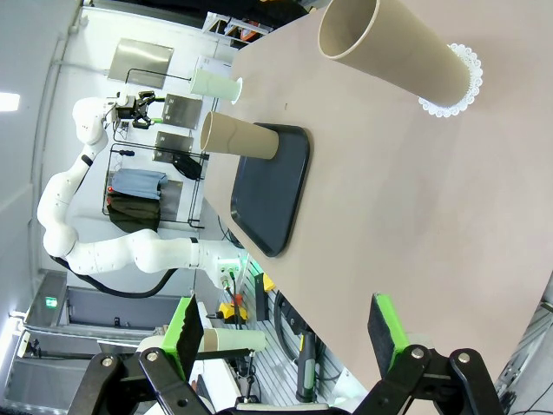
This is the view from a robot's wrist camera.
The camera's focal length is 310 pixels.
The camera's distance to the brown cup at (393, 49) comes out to 228 mm.
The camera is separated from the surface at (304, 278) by 526 mm.
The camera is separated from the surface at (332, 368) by 629 mm.
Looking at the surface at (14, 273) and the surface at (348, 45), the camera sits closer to the surface at (348, 45).
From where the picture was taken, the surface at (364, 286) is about 399 mm away.
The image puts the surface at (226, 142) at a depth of 622 mm.
